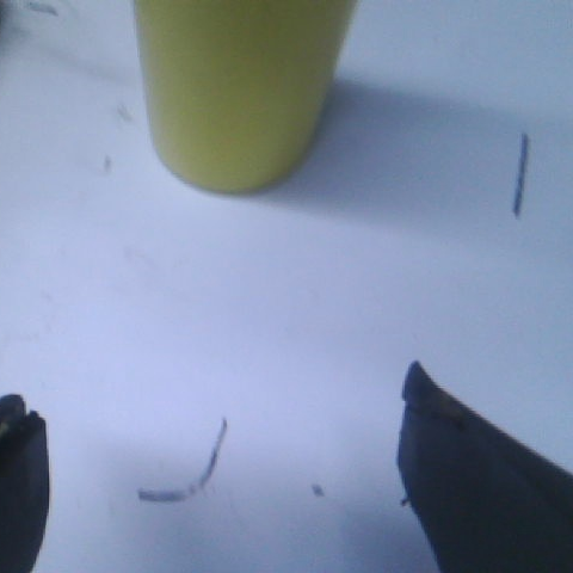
how far is the cup off the gripper centerline, left or right? [cm] Reply in plain English.
The left/right displacement of the cup relative to the tool tip is 0.6 cm right.
Looking down the gripper's axis, how far ahead of the tips is the cup? [cm] Reply in plain English.
The fingertips would draw even with the cup after a forward move of 8.7 cm.
How far up or down in the gripper frame must the TCP shift to be aligned with the cup? [cm] Reply in plain English.
The vertical component of the cup's offset from the gripper axis, in the wrist image, is 6.5 cm up.
